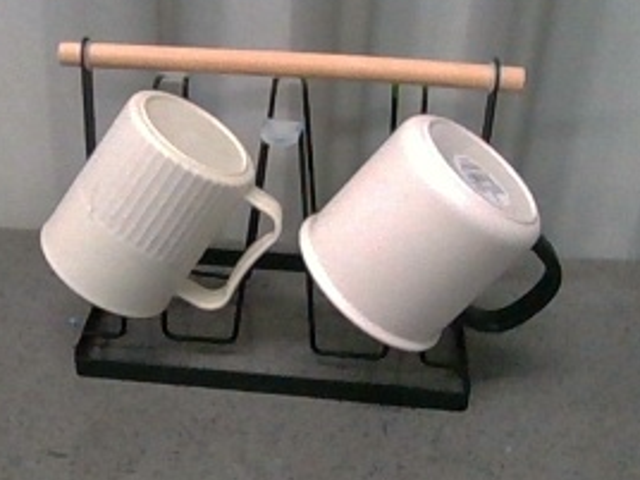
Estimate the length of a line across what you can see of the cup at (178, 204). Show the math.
Physical span ≈ 11.6 cm
Edges: (106, 310), (229, 130)
Span in pixels = sqrt((229 - 106)^2 + (310 - 130)^2) = 218 px
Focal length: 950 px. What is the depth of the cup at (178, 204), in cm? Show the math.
Depth = focal length * physical span / span in pixels = 950 * 11.6 / 218 = 50.6 cm
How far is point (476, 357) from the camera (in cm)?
57.5
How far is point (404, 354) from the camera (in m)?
0.564
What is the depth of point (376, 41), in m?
0.649
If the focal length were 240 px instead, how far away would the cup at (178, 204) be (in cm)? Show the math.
Depth = focal length * physical span / span in pixels = 240 * 11.6 / 218 = 12.8 cm
